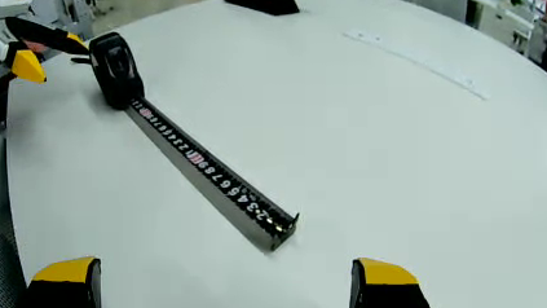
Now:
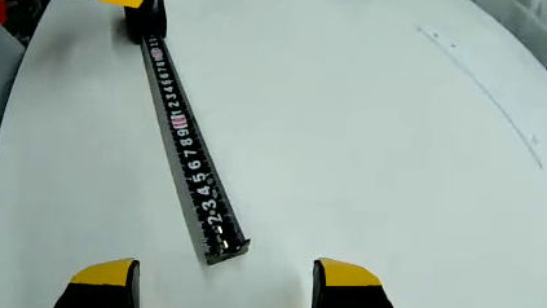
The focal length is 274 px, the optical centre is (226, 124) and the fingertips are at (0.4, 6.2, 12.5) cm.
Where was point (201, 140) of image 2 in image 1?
[221, 165]
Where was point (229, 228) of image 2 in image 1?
[277, 216]
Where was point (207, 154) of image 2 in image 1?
[232, 173]
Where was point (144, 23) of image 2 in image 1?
[123, 91]
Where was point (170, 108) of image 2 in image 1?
[182, 150]
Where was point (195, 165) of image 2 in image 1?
[226, 183]
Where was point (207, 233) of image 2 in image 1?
[264, 226]
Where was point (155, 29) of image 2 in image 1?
[134, 93]
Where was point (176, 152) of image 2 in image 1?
[207, 179]
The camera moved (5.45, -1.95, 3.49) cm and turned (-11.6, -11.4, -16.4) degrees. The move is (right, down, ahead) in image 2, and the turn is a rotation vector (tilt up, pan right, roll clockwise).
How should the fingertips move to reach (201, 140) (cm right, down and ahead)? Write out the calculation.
Match in image 1: (221, 165)
Lens distortion: small
Without the rotation = (221, 165) rotated by (11.6, 11.4, 16.4) degrees = (272, 115)
Disparity in x = 272 - 201 = 71 px
Pixels from centre = 272 - 226 = 46 px
Depth = (focal length · move right - pixels from centre · move ahead) / disparity = (274 · 5.45 - 46 · 3.49) / 71 = (1493.3 - 160.54) / 71 = 1332.76 / 71 = 18.8 cm
Right of the camera = (x - centre x) · depth / focal length = (201 - 226) · 18.8 / 274 = -1.7 cm
Down from the camera = (y - centre y) · depth / focal length = (140 - 124) · 18.8 / 274 = 1.1 cm
Offset = (right, down, depth) - fingertips = (-1.7, 1.1, 18.8) - (0.4, 6.2, 12.5) = (-2.1, -5.1, 6.3) cm
Between the fingers? no
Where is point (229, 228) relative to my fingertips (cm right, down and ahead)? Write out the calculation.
Match in image 1: (277, 216)
Lens distortion: small
Without the rotation = (277, 216) rotated by (11.6, 11.4, 16.4) degrees = (311, 179)
Disparity in x = 311 - 229 = 82 px
Pixels from centre = 311 - 226 = 85 px
Depth = (focal length · move right - pixels from centre · move ahead) / disparity = (274 · 5.45 - 85 · 3.49) / 82 = (1493.3 - 296.65) / 82 = 1196.65 / 82 = 14.6 cm
Right of the camera ≈ 0.2 cm
Down from the camera ≈ 5.8 cm
Offset = (right, down, depth) - fingertips = (0.2, 5.8, 14.6) - (0.4, 6.2, 12.5) = (-0.2, -0.4, 2.1) cm
Between the fingers? no
